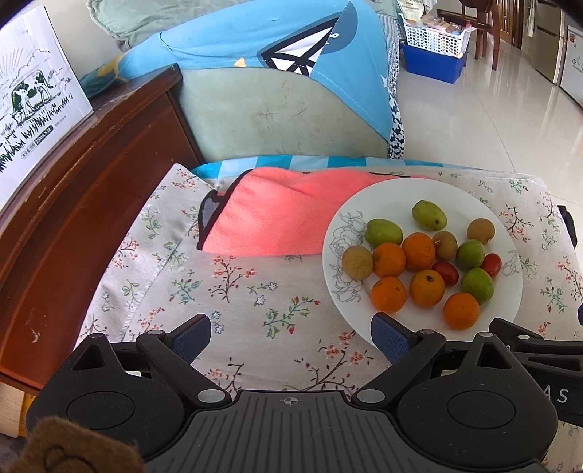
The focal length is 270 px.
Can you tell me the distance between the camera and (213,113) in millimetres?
379

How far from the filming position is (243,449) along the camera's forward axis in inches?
1.71

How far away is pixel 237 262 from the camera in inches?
11.36

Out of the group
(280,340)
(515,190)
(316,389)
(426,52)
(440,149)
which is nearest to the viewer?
(316,389)

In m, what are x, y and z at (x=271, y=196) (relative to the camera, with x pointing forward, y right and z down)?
(0.297, -0.023, -0.061)

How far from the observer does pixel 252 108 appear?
35.6 cm

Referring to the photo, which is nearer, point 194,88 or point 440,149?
point 194,88

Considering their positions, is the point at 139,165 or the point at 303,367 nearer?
the point at 303,367

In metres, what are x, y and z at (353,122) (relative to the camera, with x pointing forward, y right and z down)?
(0.333, 0.082, -0.176)

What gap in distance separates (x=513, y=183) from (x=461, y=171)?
8.6cm

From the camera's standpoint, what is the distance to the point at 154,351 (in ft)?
0.259

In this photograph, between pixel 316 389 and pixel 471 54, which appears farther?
pixel 471 54

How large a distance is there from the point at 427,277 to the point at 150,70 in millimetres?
481

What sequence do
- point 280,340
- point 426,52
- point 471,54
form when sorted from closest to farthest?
point 280,340 < point 426,52 < point 471,54

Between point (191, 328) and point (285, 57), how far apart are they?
323 millimetres

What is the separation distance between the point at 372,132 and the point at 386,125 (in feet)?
0.081

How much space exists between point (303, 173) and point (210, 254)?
154mm

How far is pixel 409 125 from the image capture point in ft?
3.130

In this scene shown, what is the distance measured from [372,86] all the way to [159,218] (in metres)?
0.323

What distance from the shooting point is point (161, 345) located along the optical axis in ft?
0.274

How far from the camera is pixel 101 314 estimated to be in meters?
0.248

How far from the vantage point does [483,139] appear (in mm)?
846

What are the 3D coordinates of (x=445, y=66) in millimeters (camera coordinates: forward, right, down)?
(1128, 897, -1083)
